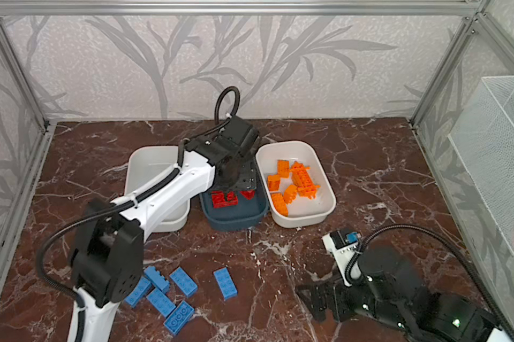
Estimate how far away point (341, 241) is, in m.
0.656
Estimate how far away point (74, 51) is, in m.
1.073
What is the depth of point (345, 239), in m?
0.660
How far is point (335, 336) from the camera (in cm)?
82.9
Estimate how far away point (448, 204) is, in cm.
108.7
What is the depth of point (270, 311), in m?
0.864
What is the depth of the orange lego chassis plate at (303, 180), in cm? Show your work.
Physical size ≈ 11.1 cm
Opposite edges: (293, 161), (313, 198)
Apparent size = √((313 − 293)² + (198 − 161)²) = 42 px
Focal length ≈ 390 px
Distance = focal length × physical size / apparent size = 390 × 11.1 / 42 = 103.1 cm
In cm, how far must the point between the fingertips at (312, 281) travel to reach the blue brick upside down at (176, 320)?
30.0
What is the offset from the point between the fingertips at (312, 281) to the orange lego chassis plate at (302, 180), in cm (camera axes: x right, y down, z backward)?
4.5, -17.6, -28.4
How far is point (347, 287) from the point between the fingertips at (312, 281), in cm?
10.4
